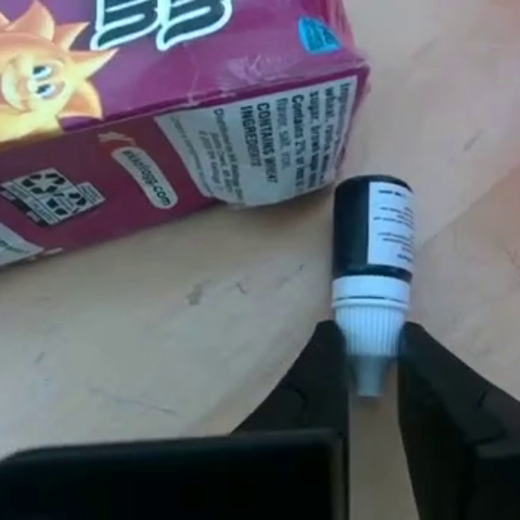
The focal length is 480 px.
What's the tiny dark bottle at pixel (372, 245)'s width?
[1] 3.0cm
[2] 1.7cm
2
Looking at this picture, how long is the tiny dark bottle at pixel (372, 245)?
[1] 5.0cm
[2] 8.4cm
1
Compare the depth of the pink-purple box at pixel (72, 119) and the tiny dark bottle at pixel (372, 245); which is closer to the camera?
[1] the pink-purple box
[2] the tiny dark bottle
1
